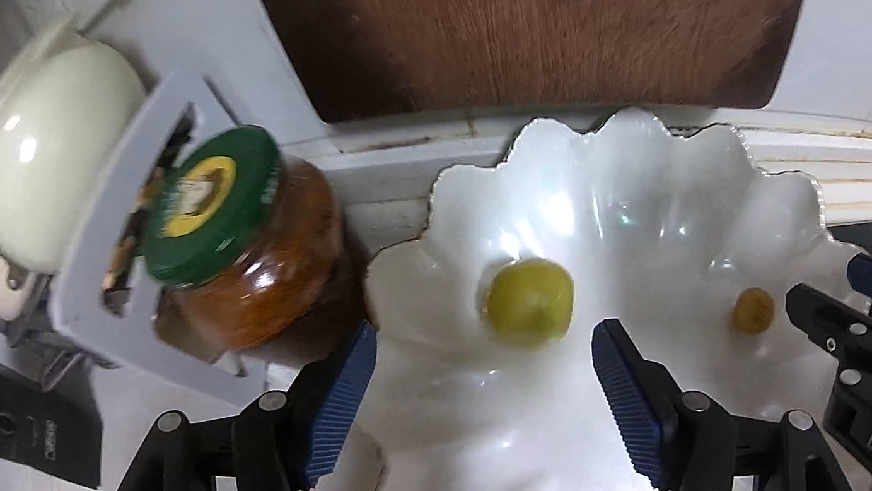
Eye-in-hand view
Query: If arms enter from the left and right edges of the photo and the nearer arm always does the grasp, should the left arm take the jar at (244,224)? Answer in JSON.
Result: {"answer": "yes"}
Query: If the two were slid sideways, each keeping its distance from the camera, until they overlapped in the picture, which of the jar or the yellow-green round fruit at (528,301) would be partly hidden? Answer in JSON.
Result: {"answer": "the yellow-green round fruit"}
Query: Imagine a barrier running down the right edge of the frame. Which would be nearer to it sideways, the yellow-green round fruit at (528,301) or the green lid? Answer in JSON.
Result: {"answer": "the yellow-green round fruit"}
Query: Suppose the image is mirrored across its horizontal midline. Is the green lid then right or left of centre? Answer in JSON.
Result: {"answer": "left"}
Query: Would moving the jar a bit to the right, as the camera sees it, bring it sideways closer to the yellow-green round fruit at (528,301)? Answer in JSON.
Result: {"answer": "yes"}
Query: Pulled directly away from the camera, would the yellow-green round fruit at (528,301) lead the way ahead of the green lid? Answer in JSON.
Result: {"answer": "yes"}
